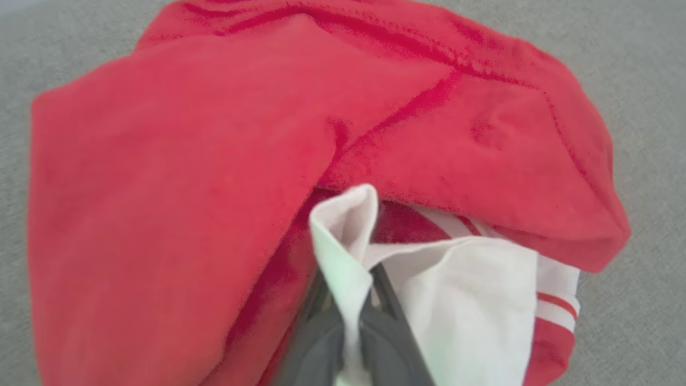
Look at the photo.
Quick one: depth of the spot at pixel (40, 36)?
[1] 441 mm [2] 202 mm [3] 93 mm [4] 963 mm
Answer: [2]
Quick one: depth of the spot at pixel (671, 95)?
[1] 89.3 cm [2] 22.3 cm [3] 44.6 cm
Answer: [2]
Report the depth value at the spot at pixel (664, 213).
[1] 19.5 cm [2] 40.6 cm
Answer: [1]
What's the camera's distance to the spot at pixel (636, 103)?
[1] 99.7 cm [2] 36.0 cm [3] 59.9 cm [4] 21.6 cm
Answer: [4]
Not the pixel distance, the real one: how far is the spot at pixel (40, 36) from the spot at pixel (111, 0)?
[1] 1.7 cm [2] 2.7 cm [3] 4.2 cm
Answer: [3]
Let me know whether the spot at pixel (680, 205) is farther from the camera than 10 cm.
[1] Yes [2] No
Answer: [1]
